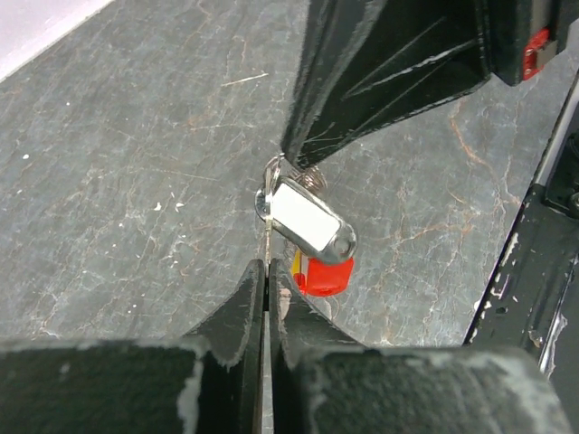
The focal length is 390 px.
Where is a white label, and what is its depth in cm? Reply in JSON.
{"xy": [296, 212], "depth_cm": 16.2}
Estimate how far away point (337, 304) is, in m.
0.392
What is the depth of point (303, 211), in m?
0.163
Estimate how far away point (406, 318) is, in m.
0.382
